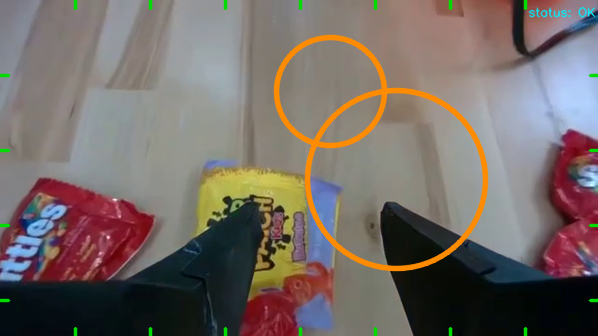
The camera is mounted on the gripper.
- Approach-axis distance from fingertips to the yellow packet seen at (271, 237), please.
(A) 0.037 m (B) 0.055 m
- (A) 0.037 m
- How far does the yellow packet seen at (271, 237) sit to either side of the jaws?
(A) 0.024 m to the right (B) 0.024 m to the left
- (B) 0.024 m to the left
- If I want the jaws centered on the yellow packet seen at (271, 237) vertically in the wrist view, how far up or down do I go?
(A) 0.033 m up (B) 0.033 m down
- (B) 0.033 m down
